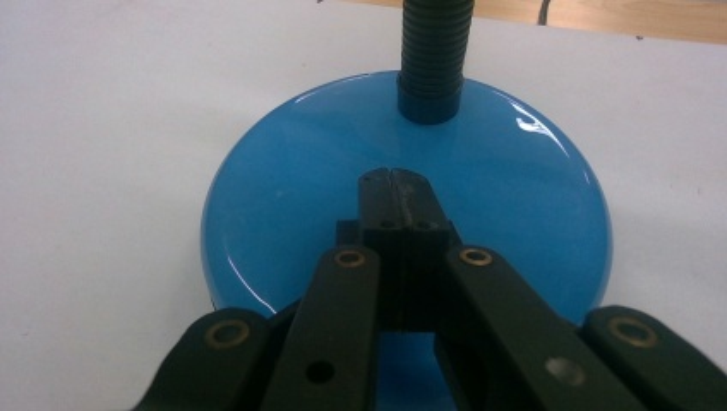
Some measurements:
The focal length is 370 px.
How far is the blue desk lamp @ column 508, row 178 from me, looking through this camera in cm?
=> About 12.6 centimetres.
